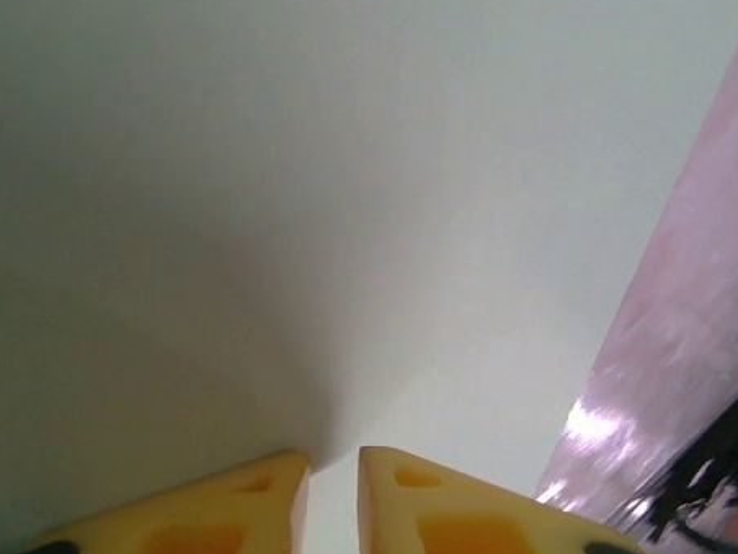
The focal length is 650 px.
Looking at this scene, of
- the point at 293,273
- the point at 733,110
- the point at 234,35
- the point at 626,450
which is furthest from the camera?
the point at 626,450

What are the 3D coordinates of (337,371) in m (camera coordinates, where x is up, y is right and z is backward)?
(-0.013, -0.004, -0.088)

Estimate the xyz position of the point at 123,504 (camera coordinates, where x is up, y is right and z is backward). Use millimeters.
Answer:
(-25, -28, -71)

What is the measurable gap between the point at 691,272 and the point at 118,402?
0.173 metres

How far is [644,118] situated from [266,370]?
0.273 feet

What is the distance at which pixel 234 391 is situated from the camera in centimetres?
7.5

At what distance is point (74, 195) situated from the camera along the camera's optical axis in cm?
4.9

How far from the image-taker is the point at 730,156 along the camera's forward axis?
0.163 metres

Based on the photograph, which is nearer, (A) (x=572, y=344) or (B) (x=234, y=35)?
(B) (x=234, y=35)

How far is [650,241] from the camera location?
152 millimetres

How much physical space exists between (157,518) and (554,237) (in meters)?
0.079

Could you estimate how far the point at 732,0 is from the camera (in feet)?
0.389

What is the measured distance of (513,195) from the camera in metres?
0.098

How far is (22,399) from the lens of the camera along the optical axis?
55 mm

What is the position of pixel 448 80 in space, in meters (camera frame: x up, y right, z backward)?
(0.023, 0.009, -0.074)

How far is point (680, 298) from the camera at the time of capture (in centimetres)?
19.5

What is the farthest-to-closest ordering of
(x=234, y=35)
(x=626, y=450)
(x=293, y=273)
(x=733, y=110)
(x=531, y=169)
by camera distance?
1. (x=626, y=450)
2. (x=733, y=110)
3. (x=531, y=169)
4. (x=293, y=273)
5. (x=234, y=35)

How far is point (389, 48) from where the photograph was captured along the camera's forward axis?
6.5cm

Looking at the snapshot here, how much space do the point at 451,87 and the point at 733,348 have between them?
0.284 metres

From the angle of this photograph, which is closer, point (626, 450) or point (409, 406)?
point (409, 406)

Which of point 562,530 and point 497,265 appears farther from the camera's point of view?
point 497,265

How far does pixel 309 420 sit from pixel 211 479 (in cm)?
1.6

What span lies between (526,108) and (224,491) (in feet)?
0.208
